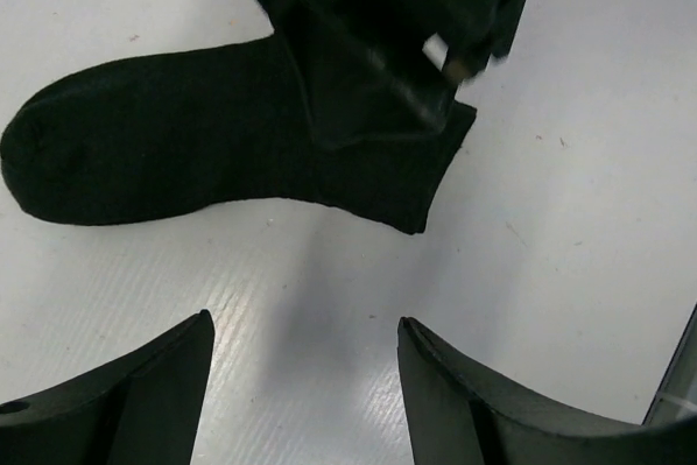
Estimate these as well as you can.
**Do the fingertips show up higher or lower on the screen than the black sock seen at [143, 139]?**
In the photo, the fingertips appear lower than the black sock seen at [143, 139].

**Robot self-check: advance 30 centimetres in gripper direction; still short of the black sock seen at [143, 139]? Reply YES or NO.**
NO

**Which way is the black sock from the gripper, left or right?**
The lateral correction needed for the black sock is to the left.

